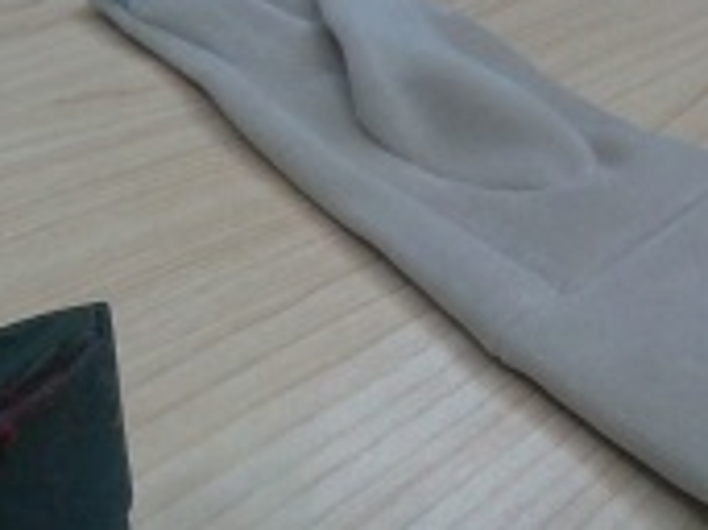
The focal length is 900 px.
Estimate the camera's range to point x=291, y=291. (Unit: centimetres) about 18.9 centimetres
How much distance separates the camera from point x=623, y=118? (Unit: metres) about 0.243 metres
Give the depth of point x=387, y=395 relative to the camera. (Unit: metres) about 0.167 metres
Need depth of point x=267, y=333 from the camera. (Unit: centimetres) about 18.0 centimetres
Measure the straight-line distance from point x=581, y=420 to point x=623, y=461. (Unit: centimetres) about 1.1 centimetres
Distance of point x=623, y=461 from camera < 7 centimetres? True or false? false
